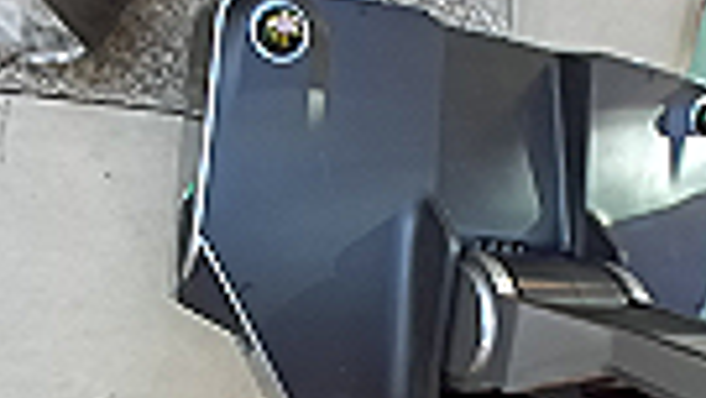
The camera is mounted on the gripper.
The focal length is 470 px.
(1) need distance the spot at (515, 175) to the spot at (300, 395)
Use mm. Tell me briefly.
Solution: Looks like 343 millimetres.
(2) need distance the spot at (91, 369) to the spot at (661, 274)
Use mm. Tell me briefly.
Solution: Looks like 752 millimetres.
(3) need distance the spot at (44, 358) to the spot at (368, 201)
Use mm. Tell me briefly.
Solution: Looks like 507 millimetres.
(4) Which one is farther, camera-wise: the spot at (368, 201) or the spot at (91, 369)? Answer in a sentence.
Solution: My answer is the spot at (91, 369).
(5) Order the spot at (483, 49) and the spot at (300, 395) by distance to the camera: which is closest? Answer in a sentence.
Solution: That would be the spot at (300, 395).
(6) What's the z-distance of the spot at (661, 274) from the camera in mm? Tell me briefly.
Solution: Estimated at 592 millimetres.
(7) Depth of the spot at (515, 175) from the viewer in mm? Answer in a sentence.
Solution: The camera is 560 millimetres from the spot at (515, 175).
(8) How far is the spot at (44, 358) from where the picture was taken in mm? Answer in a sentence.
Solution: It's about 617 millimetres away.
